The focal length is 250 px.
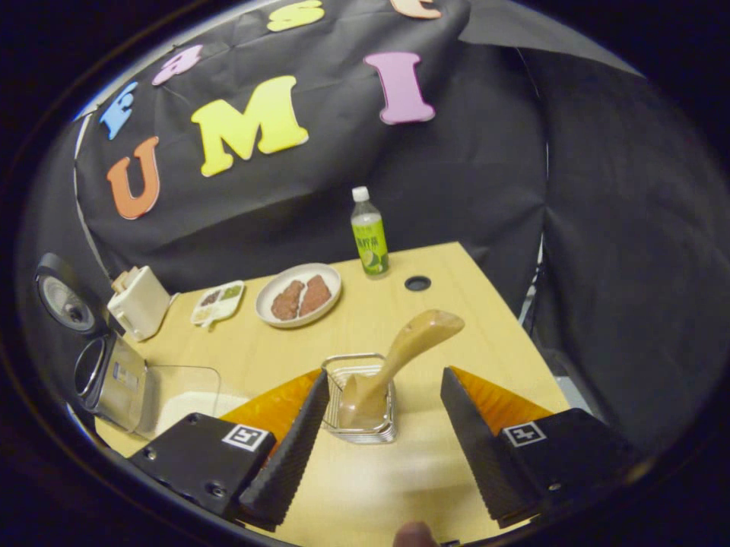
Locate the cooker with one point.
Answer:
(113,371)

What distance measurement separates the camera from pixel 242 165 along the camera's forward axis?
607 mm

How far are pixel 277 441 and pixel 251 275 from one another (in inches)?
32.32

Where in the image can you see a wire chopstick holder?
(360, 398)

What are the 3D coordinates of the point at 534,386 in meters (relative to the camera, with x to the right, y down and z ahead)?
(0.224, 0.172, 0.235)

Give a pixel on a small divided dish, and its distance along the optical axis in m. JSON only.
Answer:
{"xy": [218, 302], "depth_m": 0.570}

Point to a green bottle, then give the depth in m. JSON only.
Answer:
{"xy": [369, 241], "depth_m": 0.485}

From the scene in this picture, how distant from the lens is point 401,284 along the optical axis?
1.668 feet

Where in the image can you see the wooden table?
(469, 318)

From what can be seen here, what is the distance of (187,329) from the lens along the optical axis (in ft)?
1.675

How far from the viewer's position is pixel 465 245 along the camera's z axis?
0.791 m

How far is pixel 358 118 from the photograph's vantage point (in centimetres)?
55.8

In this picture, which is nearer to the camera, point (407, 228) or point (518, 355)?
point (518, 355)

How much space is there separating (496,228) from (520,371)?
24.83 inches

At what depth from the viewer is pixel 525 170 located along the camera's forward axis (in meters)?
0.605

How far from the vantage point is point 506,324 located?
345mm

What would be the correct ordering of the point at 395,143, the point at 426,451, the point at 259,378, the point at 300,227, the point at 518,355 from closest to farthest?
the point at 426,451 < the point at 518,355 < the point at 259,378 < the point at 395,143 < the point at 300,227

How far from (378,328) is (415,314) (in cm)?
7.2

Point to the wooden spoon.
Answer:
(395, 357)

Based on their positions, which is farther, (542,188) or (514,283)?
(514,283)

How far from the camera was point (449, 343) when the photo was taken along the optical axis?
0.347m

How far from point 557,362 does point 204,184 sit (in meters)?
1.546

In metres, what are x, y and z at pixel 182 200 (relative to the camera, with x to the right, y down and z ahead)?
(-0.616, -0.279, 0.608)
